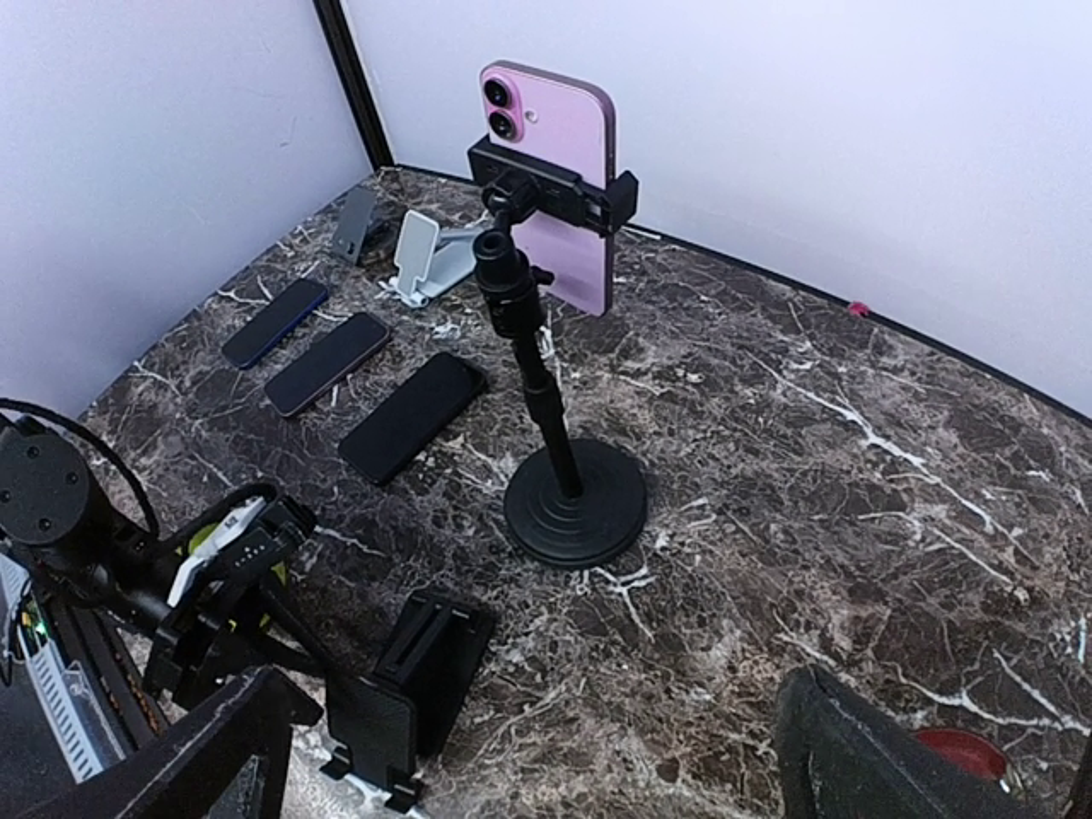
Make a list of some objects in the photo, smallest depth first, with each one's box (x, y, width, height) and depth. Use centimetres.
1. pink smartphone: [479, 61, 137, 255]; 23.3 cm
2. small red object: [915, 729, 93, 52]; 26.1 cm
3. black phone holder: [322, 592, 173, 220]; 31.5 cm
4. black phone holder: [469, 138, 178, 432]; 43.7 cm
5. black smartphone: [338, 353, 150, 133]; 53.9 cm
6. white phone stand: [386, 210, 97, 99]; 61.1 cm
7. black smartphone: [264, 312, 127, 106]; 61.7 cm
8. black smartphone: [222, 278, 106, 91]; 69.0 cm

